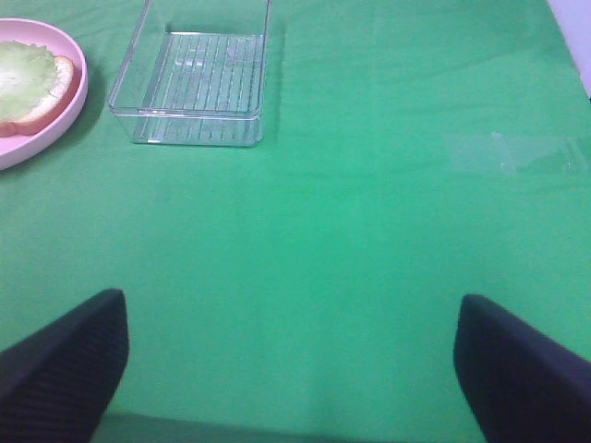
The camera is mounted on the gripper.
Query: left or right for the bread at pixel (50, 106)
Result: left
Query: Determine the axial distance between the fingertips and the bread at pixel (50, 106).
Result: 0.334 metres
